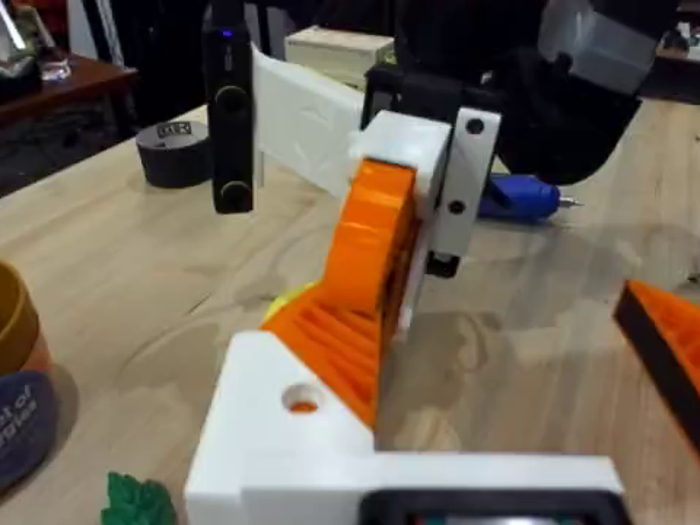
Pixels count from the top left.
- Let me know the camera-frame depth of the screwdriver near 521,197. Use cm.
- 52.2 cm.
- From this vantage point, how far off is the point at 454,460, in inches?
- 4.0 in.
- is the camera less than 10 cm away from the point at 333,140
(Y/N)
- N.
